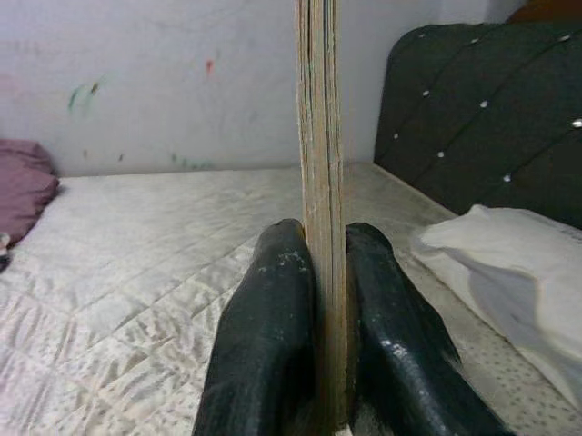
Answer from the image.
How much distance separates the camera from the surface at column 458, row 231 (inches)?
32.1 in.

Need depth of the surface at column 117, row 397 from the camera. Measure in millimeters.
535 mm.

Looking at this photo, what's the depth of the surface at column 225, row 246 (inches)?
36.2 in.

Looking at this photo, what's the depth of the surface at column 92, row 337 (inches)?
25.0 in.

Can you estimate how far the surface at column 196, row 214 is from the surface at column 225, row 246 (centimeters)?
20.2 cm.

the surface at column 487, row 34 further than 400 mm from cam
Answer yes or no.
Yes.

